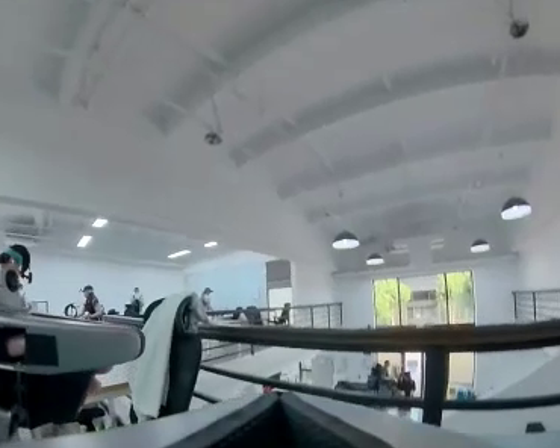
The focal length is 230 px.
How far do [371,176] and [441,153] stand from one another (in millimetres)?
1387

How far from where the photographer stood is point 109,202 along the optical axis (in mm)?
2480

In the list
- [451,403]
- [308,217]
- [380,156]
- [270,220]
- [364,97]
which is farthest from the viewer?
[308,217]

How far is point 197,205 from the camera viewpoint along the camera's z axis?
357.9 centimetres

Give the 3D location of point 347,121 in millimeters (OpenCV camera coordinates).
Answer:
(1029, -1622, 3481)

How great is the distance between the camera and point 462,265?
16.645 ft

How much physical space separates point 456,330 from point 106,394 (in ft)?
4.593

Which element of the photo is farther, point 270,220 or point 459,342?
point 270,220

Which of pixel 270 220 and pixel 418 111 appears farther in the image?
pixel 270 220

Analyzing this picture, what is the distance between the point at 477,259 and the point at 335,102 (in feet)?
17.744

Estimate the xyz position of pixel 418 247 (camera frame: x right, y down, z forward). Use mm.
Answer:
(3804, 507, 5688)

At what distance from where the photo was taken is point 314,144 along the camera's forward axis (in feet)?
13.062

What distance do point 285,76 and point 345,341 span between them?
3.073 metres

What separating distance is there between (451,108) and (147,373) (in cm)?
435.5

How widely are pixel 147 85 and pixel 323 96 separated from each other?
7.413 ft

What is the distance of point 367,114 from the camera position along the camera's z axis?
3289 mm

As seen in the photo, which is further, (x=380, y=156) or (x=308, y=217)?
(x=308, y=217)

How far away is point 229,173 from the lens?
4.210 metres

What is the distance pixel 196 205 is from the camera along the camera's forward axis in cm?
355.3

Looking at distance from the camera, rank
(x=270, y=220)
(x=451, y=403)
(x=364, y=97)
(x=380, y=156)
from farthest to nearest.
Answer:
1. (x=270, y=220)
2. (x=380, y=156)
3. (x=364, y=97)
4. (x=451, y=403)

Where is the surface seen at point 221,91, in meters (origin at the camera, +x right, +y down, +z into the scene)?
(-0.734, -1.734, 2.829)

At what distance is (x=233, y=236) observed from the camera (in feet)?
13.444

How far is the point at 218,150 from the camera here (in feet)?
13.282
